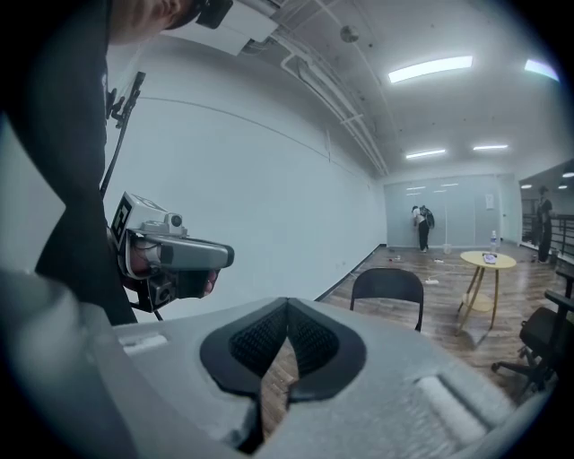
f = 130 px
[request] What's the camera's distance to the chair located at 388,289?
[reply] about 67.1 cm
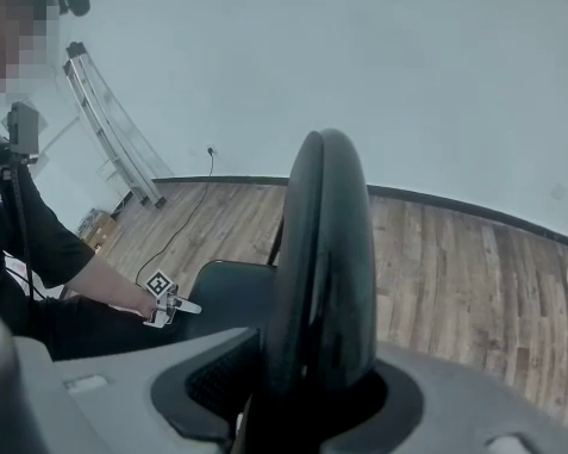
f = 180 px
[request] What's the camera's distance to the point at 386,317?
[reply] about 67.7 cm
